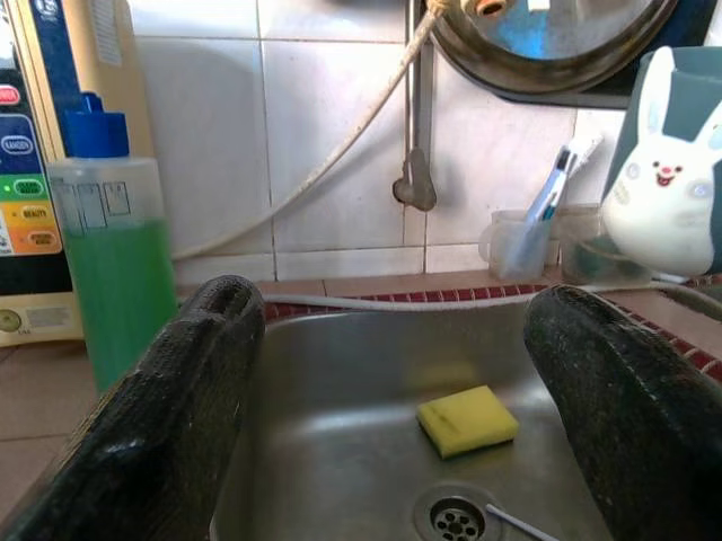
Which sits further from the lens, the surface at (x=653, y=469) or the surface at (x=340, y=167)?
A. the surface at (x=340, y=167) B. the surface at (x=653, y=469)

A

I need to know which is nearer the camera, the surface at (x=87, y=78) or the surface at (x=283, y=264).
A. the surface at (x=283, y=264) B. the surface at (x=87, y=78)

B

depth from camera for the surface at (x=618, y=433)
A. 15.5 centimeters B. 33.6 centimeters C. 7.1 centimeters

C

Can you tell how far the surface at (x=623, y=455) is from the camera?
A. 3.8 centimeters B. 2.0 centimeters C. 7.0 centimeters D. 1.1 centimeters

C

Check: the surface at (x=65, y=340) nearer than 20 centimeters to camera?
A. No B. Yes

A

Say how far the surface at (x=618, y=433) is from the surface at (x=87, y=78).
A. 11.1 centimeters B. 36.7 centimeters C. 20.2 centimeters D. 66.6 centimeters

B

